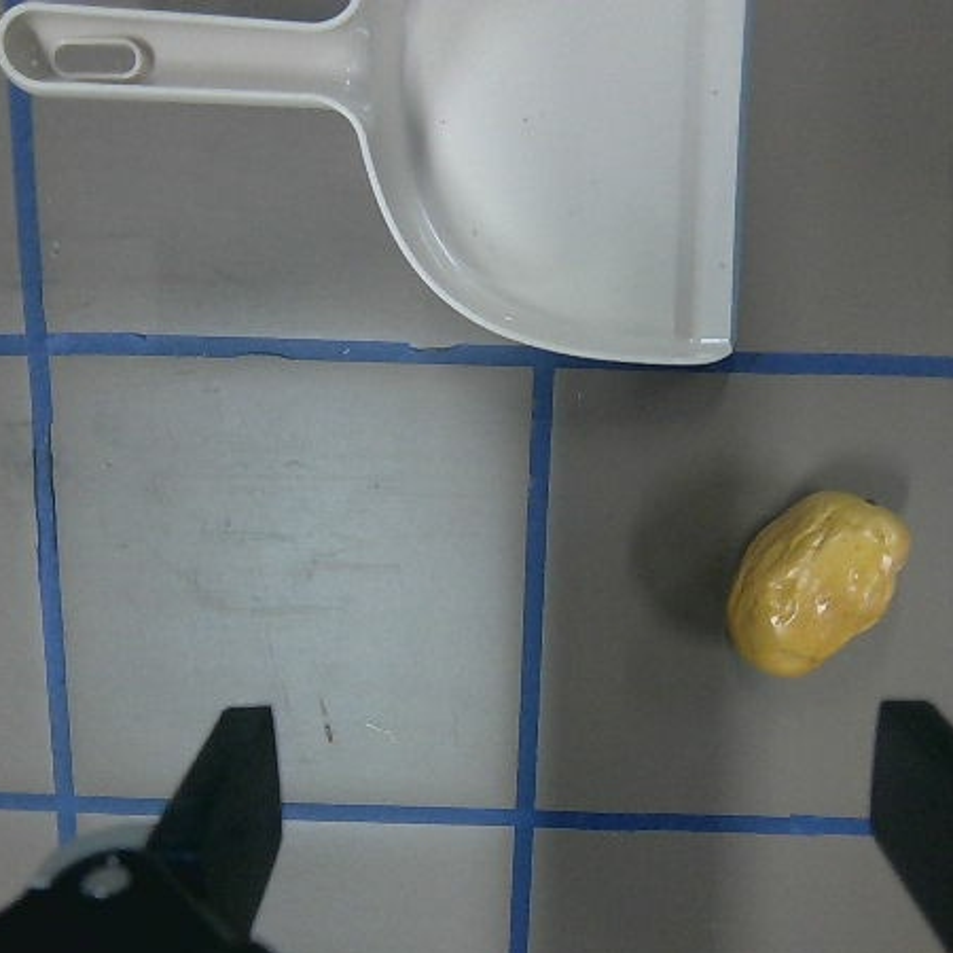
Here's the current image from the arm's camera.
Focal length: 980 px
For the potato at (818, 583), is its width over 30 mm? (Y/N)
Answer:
Y.
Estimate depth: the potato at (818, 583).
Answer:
442 mm.
